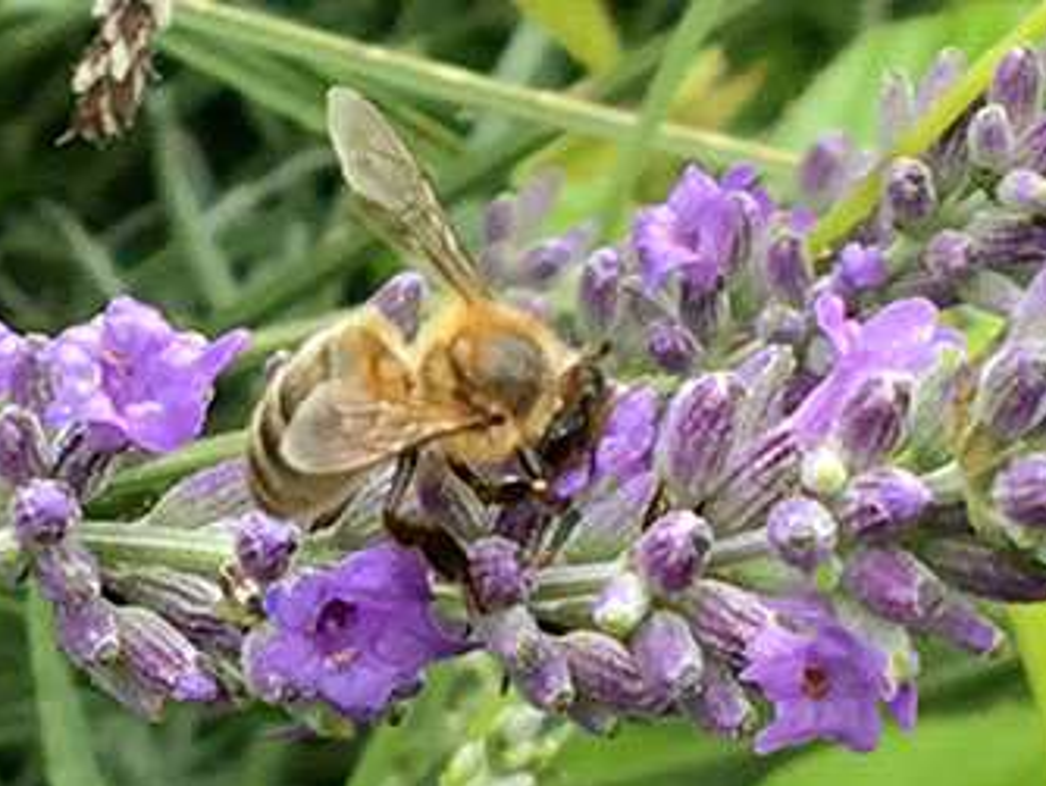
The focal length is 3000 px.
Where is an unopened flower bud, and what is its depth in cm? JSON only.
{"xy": [988, 571], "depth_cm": 10.1}
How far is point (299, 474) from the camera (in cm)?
10.3
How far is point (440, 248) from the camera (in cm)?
11.8
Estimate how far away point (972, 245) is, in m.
0.122
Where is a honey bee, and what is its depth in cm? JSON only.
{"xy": [421, 377], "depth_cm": 10.9}
